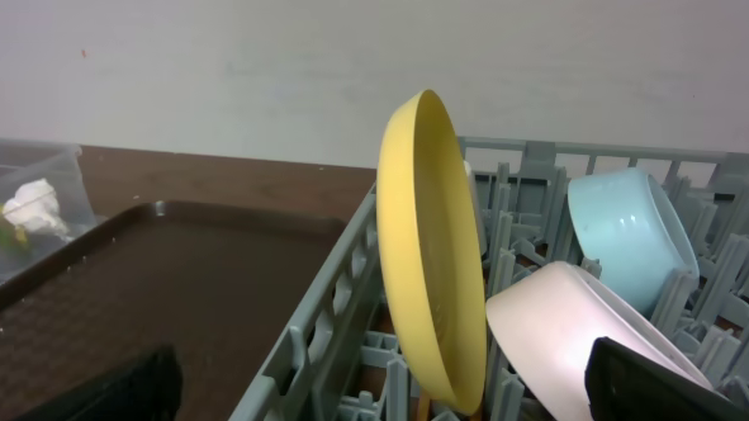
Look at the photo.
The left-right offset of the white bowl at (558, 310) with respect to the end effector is nine centimetres right.
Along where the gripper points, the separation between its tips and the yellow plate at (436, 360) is six centimetres.
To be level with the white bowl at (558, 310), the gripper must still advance nine centimetres.
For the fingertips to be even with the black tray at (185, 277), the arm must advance twenty-eight centimetres.
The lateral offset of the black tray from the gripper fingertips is nineteen centimetres left.
